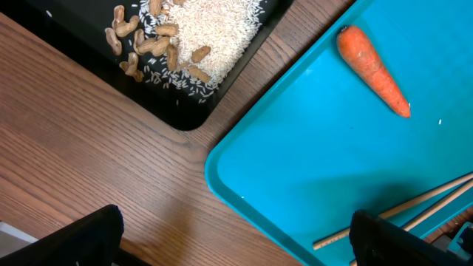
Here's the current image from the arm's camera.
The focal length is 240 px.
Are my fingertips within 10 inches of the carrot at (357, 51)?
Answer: Yep.
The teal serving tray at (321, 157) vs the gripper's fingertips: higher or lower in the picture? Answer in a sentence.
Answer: The teal serving tray at (321, 157) is higher in the picture.
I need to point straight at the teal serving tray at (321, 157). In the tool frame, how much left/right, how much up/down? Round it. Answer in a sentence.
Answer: To line the gripper up with the teal serving tray at (321, 157) in its own frame, it should move 11 centimetres right and 9 centimetres down.
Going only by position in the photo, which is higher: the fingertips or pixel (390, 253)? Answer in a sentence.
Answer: In the photo, the fingertips appear higher than pixel (390, 253).
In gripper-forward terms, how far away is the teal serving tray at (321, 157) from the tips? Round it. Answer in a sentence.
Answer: Ignoring sideways offset, the teal serving tray at (321, 157) is ahead of the fingertips along the approach axis by 19 centimetres.
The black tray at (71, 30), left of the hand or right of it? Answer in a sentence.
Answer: Aligning the TCP with the black tray at (71, 30) requires a shift to the left.
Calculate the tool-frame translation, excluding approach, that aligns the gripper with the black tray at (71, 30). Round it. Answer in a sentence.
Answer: In the gripper's own frame, pointing the fingers straight at the black tray at (71, 30) calls for a shift of 18 centimetres left and 6 centimetres up.
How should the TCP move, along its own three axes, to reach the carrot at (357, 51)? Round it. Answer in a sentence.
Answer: The TCP reaches the carrot at (357, 51) after a tool-frame translation of 12 centimetres right, 4 centimetres up and 18 centimetres forward.
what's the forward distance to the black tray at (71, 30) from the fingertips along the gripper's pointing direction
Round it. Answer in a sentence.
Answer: Ignoring sideways offset, the black tray at (71, 30) is ahead of the fingertips along the approach axis by 21 centimetres.
